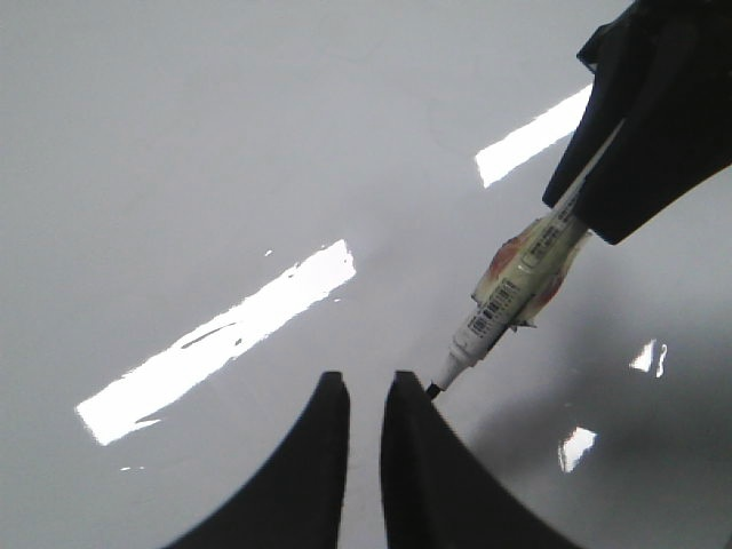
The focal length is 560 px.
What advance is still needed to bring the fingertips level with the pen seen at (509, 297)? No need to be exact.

0.09 m along the approach axis.

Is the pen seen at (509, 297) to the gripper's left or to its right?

Going by the photo, right.

